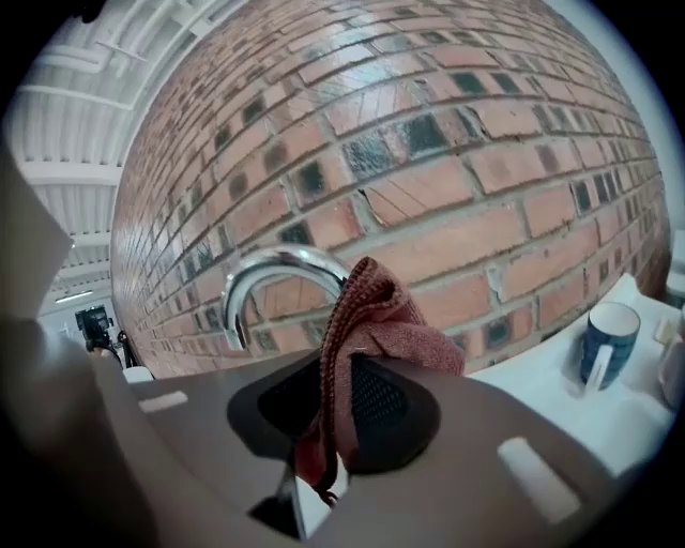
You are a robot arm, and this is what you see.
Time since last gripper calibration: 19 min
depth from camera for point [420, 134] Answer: It's 13.6 cm away.
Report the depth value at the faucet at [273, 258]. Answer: The camera is 10.5 cm from the faucet at [273, 258].
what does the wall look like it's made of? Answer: Brick with mortar joints
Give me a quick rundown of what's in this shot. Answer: A fisheye view from a gripper of a reddish cloth in front of a curved chrome faucet and a brick wall, with a blue mug on a white surface to the right.
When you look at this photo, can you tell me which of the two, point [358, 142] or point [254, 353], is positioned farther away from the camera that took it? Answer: Point [254, 353], by depth.
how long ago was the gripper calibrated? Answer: The gripper was last calibrated 19 minutes ago.
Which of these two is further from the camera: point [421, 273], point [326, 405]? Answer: Point [421, 273] is deeper.
